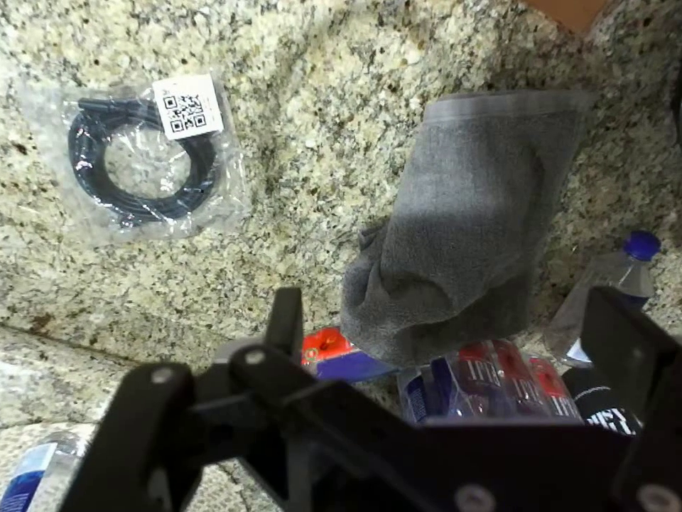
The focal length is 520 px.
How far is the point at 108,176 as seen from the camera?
515 millimetres

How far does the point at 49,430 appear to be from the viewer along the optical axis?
1.819ft

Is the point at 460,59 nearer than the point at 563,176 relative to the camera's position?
Yes

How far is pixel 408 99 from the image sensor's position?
48.8 cm

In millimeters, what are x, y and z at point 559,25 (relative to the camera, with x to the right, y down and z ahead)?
(193, -204, 457)

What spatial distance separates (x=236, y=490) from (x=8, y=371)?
11.47 inches

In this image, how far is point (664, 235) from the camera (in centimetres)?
59.6

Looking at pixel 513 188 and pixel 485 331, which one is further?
pixel 485 331

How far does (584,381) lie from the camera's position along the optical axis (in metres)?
0.68

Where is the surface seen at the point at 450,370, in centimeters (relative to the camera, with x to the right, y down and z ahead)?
(12.3, 12.9, 58.6)

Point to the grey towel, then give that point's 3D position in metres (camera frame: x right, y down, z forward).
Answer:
(466, 220), at (0.119, -0.034, 0.493)

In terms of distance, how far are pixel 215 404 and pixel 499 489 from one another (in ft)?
0.20

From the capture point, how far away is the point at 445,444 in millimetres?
84

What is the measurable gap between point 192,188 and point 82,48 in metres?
0.15

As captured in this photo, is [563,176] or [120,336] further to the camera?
[120,336]

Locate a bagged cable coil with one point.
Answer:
(140,206)

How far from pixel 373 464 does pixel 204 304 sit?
570 millimetres

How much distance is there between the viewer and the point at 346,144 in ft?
1.68

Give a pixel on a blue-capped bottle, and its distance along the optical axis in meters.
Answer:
[630, 271], 0.563 meters

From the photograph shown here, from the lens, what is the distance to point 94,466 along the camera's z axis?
0.274 ft
